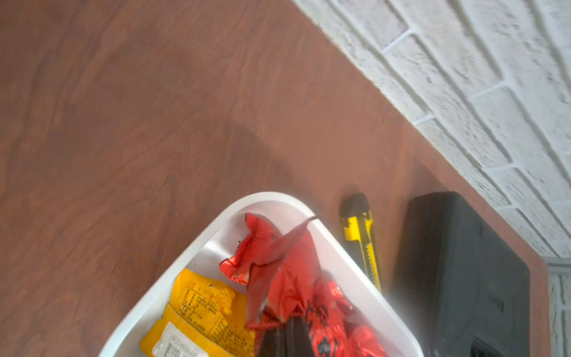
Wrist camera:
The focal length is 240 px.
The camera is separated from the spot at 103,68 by 18.6 cm.
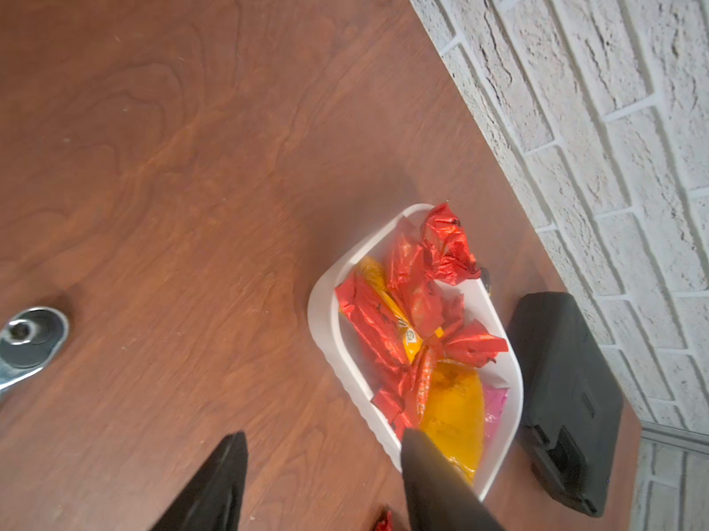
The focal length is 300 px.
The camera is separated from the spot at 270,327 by 24.6 cm.
